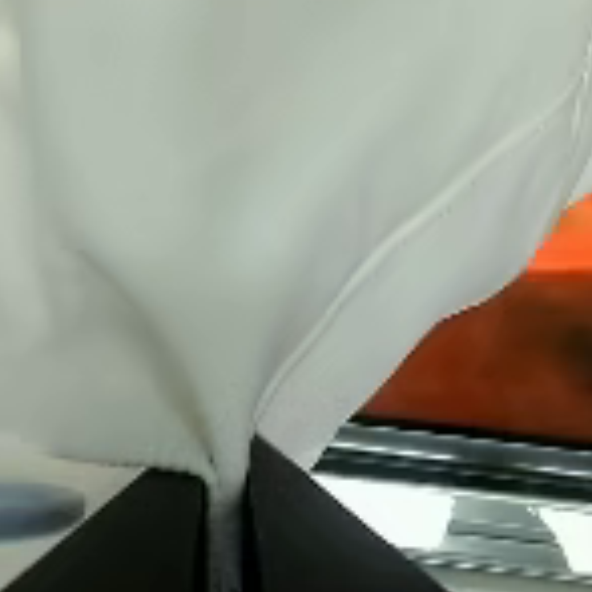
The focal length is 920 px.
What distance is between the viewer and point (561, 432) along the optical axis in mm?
422

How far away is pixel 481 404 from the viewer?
0.42 metres

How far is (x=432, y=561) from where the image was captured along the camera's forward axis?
0.43 meters

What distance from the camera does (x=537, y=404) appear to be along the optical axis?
0.42 m

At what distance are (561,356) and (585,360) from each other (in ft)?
0.03

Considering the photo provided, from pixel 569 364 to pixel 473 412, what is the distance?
0.05 m

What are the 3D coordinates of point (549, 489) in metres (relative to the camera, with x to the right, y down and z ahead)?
(0.115, 0.088, 0.424)

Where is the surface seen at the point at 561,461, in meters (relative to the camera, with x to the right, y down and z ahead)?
(0.119, 0.075, 0.423)

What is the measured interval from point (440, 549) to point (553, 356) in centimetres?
10.4

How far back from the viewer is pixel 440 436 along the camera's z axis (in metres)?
0.42

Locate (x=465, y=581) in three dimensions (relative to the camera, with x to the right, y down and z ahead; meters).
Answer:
(0.078, 0.133, 0.428)

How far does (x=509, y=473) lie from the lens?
423mm

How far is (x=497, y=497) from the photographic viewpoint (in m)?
0.42

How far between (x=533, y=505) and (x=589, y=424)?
0.04 metres

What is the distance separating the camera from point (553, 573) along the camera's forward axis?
1.411ft

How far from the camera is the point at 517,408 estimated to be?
419 millimetres
